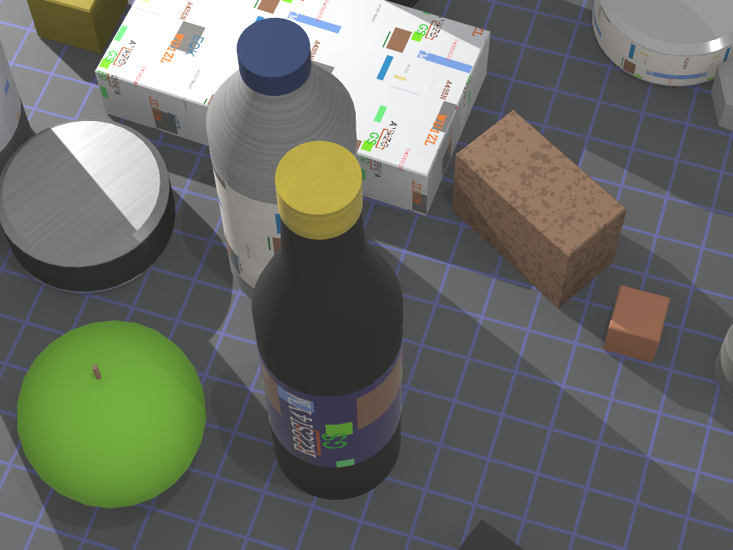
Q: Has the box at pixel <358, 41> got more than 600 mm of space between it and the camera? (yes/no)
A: yes
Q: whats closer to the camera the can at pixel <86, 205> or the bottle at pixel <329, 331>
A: the bottle
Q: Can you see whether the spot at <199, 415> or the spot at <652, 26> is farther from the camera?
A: the spot at <652, 26>
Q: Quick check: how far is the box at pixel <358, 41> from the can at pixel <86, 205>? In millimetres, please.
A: 162 mm
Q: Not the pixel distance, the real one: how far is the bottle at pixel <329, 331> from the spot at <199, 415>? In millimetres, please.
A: 127 mm
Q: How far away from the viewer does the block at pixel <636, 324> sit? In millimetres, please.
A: 754 mm
